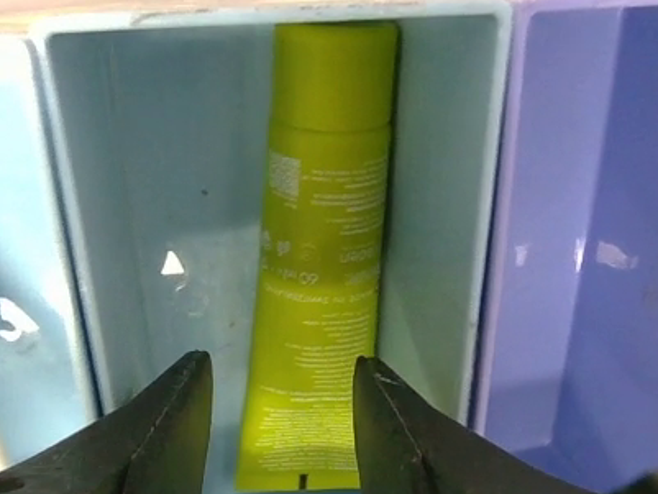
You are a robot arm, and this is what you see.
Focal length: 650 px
Question: Determine the distance from the blue bin near <107, 224> to the toothpaste near <320, 191>. Reply in plain English.
Answer: The real-world distance between the blue bin near <107, 224> and the toothpaste near <320, 191> is approximately 5.1 centimetres.

Question: What's the 3D distance the spot at pixel <650, 356> to the spot at pixel <461, 452>? Reply in plain English.
Answer: The distance of the spot at pixel <650, 356> from the spot at pixel <461, 452> is about 13.2 centimetres.

Question: How far into the scene is the toothpaste near <320, 191>, counting from the camera? Reply in plain English.
Answer: The toothpaste near <320, 191> appears at a camera distance of 15.9 centimetres.

Question: For this image, determine the depth of the blue bin near <107, 224>. Reply in plain English.
Answer: Along the camera's viewing axis, the blue bin near <107, 224> is 14.1 centimetres out.

Question: the spot at pixel <306, 350> further than 40 centimetres from cam
Answer: Nope

Question: which of the spot at pixel <186, 391> and the spot at pixel <63, 407> does the camera see from farther away
Reply in plain English.
Answer: Measured from the camera, the farther of the spot at pixel <186, 391> and the spot at pixel <63, 407> is the spot at pixel <63, 407>.

